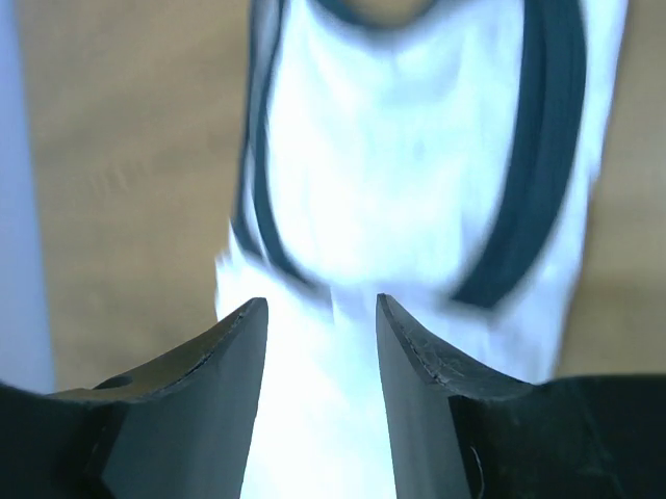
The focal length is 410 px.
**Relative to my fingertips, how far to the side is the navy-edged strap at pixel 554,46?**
right 111 mm

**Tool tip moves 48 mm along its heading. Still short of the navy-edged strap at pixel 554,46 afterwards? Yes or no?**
yes

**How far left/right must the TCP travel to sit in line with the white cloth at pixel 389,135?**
right 39 mm

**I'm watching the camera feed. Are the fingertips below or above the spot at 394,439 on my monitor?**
above

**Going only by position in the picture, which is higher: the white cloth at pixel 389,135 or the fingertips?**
the white cloth at pixel 389,135

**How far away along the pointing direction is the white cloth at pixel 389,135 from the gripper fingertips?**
134 mm

